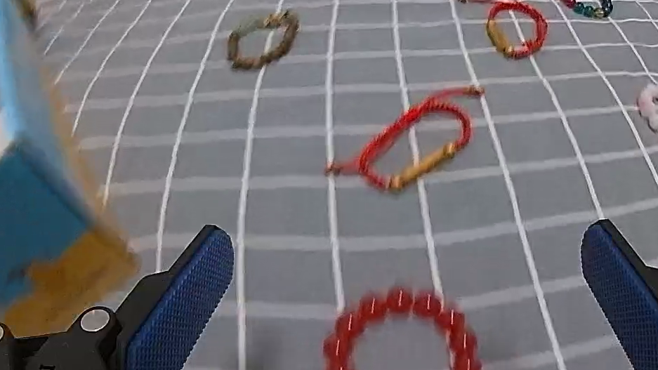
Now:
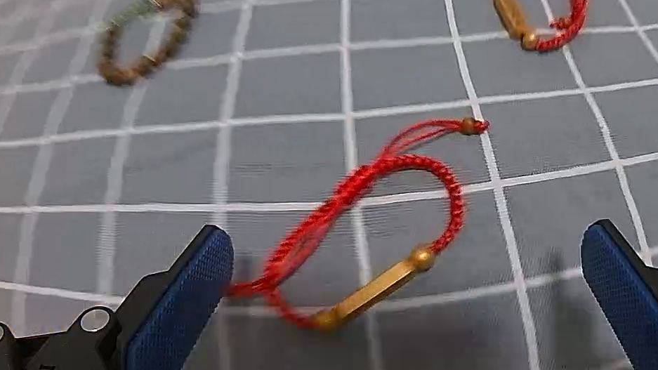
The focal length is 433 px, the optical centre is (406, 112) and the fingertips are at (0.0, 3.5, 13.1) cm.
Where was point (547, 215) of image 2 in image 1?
[519, 139]
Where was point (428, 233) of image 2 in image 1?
[452, 139]
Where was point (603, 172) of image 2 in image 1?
[553, 119]
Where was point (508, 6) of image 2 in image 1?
[496, 34]
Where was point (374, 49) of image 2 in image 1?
[416, 56]
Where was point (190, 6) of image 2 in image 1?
[293, 26]
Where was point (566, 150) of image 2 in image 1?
[530, 107]
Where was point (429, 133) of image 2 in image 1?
[450, 95]
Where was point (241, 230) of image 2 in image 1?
[343, 141]
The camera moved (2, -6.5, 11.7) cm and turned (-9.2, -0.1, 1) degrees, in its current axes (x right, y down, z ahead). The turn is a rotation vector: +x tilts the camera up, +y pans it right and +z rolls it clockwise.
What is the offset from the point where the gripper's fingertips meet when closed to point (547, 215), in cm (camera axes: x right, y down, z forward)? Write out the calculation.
In image 1: (519, 139)
Lens distortion: small
Corrected for the turn = (519, 139) rotated by (9.2, 0.1, -1) degrees = (520, 67)
Shift in y = 67 - 215 = -148 px
Pixels from centre = 67 - 112 = -45 px
Depth = (focal length * move down - pixels from centre * move ahead) / shift = (433 * (-6.5) - (-45) * 11.7) / (-148) = (-2814.5 - (-526.5)) / (-148) = -2288 / (-148) = 15.5 cm
Right of the camera ~ 5.3 cm
Down from the camera ~ 3.9 cm
Offset = (right, down, depth) - fingertips = (5.3, 3.9, 15.5) - (0.0, 3.5, 13.1) = (5.3, 0.4, 2.4) cm
Between the fingers? no
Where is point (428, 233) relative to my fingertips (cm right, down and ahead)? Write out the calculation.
In image 1: (452, 139)
Lens distortion: small
Corrected for the turn = (452, 139) rotated by (9.2, 0.1, -1) degrees = (453, 68)
Shift in y = 68 - 233 = -165 px
Pixels from centre = 68 - 112 = -44 px
Depth = (focal length * move down - pixels from centre * move ahead) / shift = (433 * (-6.5) - (-44) * 11.7) / (-165) = (-2814.5 - (-514.8)) / (-165) = -2299.7 / (-165) = 13.9 cm
Right of the camera = (x - centre x) * depth / focal length = (428 - 406) * 13.9 / 433 = 0.7 cm
Down from the camera = (y - centre y) * depth / focal length = (233 - 112) * 13.9 / 433 = 3.9 cm
Offset = (right, down, depth) - fingertips = (0.7, 3.9, 13.9) - (0.0, 3.5, 13.1) = (0.7, 0.4, 0.8) cm
Between the fingers? maybe
